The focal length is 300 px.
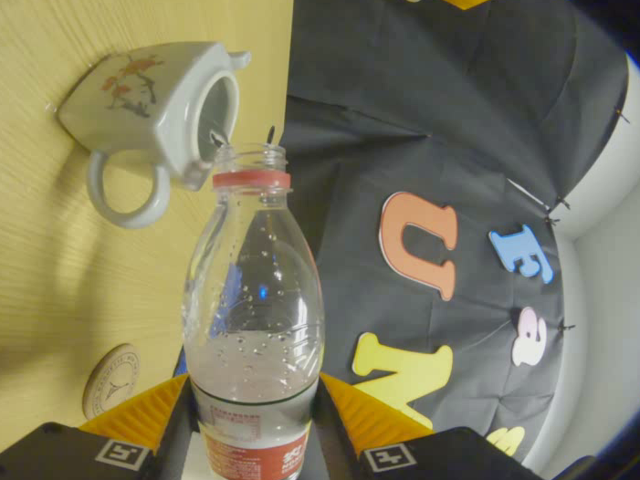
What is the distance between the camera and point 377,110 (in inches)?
33.04

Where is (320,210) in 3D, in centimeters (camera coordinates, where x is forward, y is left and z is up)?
(79.8, -0.5, 9.0)

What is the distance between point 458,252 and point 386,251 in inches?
10.69

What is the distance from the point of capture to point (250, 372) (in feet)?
0.294

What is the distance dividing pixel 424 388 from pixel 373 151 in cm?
71.1

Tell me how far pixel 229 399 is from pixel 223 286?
0.047 metres

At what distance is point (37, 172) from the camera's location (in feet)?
0.331

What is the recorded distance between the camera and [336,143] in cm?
82.3

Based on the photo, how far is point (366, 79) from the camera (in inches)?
32.46

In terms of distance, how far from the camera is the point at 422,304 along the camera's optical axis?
0.726 m

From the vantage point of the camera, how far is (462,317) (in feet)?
2.441

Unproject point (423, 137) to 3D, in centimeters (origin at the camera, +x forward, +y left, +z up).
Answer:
(85.2, -33.3, 36.1)

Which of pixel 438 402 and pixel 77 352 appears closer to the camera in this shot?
pixel 77 352

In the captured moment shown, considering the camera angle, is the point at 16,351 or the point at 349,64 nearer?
the point at 16,351

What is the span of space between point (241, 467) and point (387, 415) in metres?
0.071

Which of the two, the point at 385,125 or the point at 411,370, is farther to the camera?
the point at 385,125

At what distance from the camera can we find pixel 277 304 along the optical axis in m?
0.095
